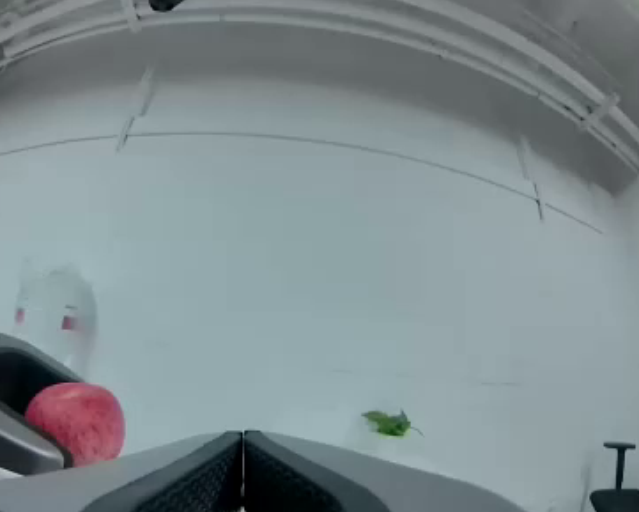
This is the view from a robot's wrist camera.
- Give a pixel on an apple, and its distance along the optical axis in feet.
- column 75, row 424, 0.3 feet
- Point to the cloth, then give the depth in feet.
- I can't see the cloth here.
